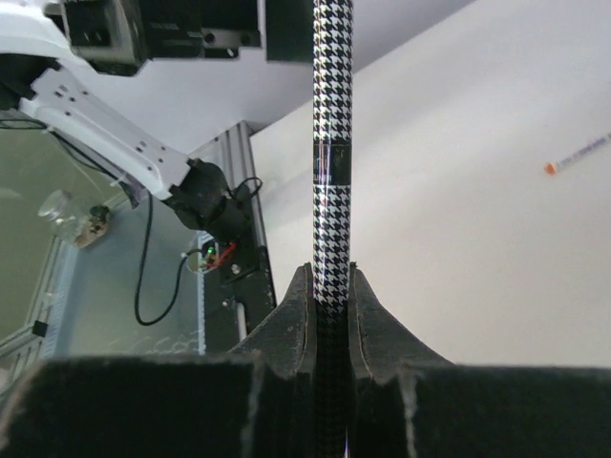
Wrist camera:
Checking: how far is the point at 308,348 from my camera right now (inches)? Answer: ~3.2 inches
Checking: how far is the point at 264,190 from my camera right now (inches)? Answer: ~29.0 inches
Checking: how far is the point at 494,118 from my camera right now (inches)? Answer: ~21.8 inches
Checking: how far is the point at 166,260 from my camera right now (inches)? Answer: ~30.2 inches
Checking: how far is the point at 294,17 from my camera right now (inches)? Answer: ~7.8 inches
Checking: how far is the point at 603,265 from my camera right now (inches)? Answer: ~15.1 inches
